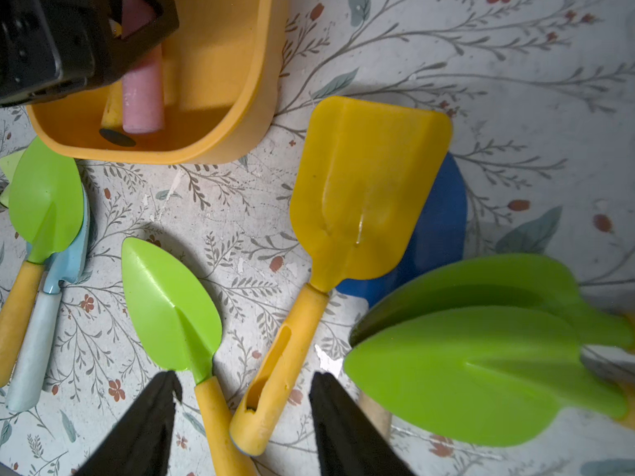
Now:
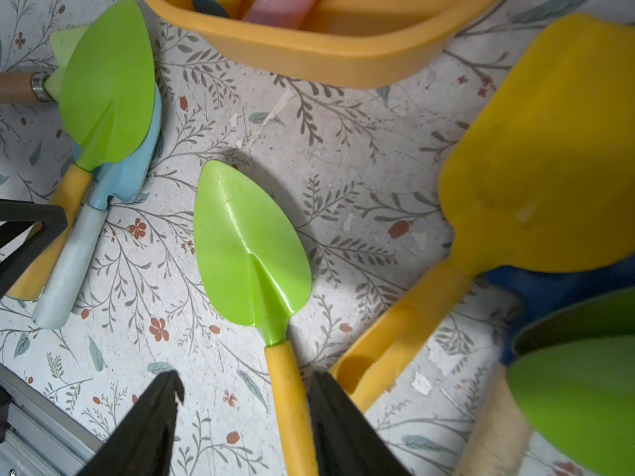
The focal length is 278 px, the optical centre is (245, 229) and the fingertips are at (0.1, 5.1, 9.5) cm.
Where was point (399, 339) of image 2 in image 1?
[282, 357]
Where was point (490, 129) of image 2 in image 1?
[310, 178]
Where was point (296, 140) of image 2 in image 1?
[191, 207]
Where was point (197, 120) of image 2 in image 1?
[119, 205]
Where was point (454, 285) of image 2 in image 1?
[313, 302]
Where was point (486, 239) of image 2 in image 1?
[331, 260]
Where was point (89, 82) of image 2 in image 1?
[31, 191]
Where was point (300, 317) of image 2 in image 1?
[221, 353]
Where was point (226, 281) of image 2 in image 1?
[159, 334]
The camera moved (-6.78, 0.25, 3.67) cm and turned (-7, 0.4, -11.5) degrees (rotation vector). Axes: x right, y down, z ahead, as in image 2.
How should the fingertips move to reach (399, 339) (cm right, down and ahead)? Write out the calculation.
In image 1: (282, 357)
Lens distortion: small
With the camera's turn undone = (282, 357) rotated by (7, -0.4, 11.5) degrees = (257, 322)
Parallax in x = 257 − 399 = -142 px
Pixels from centre = 257 − 245 = 12 px
Depth = (focal length × move right − pixels from centre × move ahead) ÷ parallax = (278 × (-6.78) − 12 × 3.67) ÷ (-142) = (-1884.84 − 44.04) ÷ (-142) = -1928.88 ÷ (-142) = 13.6 cm
Right of the camera ≈ 7.6 cm
Down from the camera ≈ 5.0 cm
Offset = (right, down, depth) − fingertips = (7.6, 5.0, 13.6) − (0.1, 5.1, 9.5) = (7.5, -0.1, 4.1) cm
If I closed now, would that point be between the fingertips? no
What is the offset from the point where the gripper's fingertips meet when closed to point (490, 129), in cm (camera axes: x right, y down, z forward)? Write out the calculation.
In image 1: (310, 178)
Lens distortion: small
With the camera's turn undone = (310, 178) rotated by (7, -0.4, 11.5) degrees = (322, 157)
Parallax in x = 322 − 490 = -168 px
Pixels from centre = 322 − 245 = 77 px
Depth = (focal length × move right − pixels from centre × move ahead) ÷ parallax = (278 × (-6.78) − 77 × 3.67) ÷ (-168) = (-1884.84 − 282.59) ÷ (-168) = -2167.43 ÷ (-168) = 12.9 cm
Right of the camera ≈ 11.4 cm
Down from the camera ≈ -4.3 cm
Offset = (right, down, depth) − fingertips = (11.4, -4.3, 12.9) − (0.1, 5.1, 9.5) = (11.3, -9.4, 3.4) cm
If I closed now, would that point be between the fingertips? no
